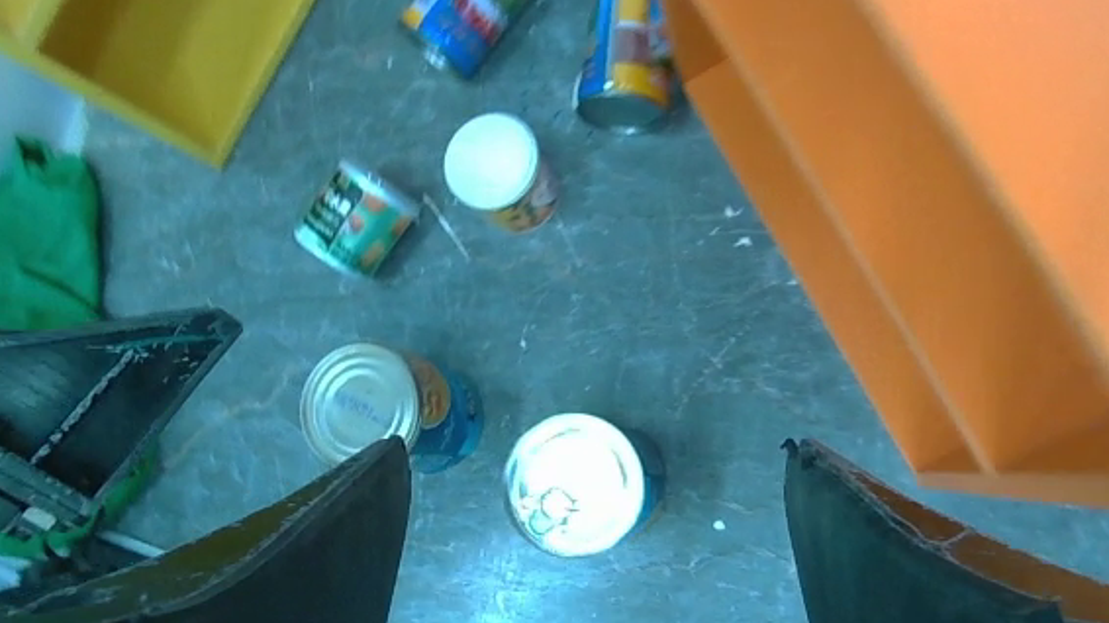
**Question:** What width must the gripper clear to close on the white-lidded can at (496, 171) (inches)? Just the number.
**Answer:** 2.6

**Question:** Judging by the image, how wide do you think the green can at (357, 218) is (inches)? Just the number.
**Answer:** 2.5

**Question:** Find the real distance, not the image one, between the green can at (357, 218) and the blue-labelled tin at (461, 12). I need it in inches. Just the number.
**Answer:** 6.6

